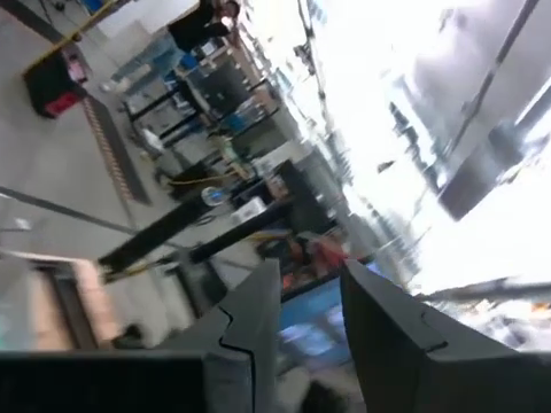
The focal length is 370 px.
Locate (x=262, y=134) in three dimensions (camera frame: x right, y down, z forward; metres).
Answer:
(-0.178, -0.967, 5.036)

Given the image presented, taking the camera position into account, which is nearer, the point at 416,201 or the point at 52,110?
the point at 52,110

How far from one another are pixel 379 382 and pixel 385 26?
13.182ft

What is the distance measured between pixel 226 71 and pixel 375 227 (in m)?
2.59

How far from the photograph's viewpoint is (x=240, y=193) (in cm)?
507.3

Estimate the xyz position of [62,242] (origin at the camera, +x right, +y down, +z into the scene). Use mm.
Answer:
(-1354, 230, 2357)

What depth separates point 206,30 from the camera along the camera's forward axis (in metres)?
4.18

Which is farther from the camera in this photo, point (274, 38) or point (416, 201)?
point (274, 38)

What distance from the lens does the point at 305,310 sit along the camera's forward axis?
1.00 meters

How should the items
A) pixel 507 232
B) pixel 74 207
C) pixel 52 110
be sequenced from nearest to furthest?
pixel 74 207
pixel 52 110
pixel 507 232

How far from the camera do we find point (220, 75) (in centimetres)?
441.8

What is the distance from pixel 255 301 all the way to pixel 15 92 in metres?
3.45

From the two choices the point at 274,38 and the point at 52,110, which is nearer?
the point at 52,110

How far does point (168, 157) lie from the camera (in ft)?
16.65

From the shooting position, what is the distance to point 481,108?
291.7 cm

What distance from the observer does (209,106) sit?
4.59 m

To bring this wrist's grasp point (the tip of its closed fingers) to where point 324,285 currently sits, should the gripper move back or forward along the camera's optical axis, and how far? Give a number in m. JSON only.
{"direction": "forward", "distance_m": 0.834}

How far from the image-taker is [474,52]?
2.65 metres

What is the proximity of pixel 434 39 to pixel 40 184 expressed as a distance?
10.337 feet

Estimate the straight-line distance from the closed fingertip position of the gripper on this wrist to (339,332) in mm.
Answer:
1122

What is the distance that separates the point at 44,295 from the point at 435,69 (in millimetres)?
3380

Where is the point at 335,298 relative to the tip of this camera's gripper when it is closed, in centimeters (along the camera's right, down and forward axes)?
(15.2, 22.9, 89.2)

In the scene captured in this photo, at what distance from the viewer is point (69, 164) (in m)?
2.95

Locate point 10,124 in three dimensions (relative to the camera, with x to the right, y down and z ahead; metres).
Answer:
(-1.806, -0.560, 2.529)

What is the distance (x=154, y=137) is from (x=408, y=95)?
10.435 feet

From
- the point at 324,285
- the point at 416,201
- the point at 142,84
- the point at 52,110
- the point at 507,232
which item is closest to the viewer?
the point at 324,285

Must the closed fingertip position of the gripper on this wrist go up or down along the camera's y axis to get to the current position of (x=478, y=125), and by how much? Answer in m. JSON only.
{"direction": "up", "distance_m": 0.687}
